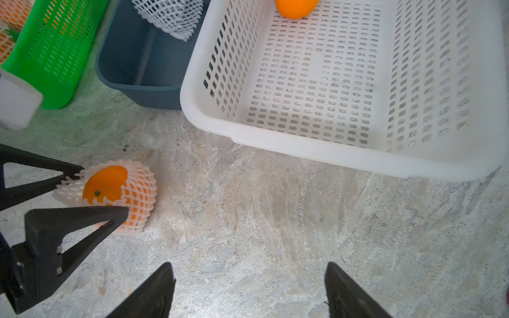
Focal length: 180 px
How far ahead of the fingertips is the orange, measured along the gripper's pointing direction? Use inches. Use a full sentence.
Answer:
The gripper's remaining advance to be level with the orange is 5.0 inches.
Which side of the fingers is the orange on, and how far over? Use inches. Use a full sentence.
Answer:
Compared with the fingertips, the orange sits off to the side by 6.9 inches to the left.
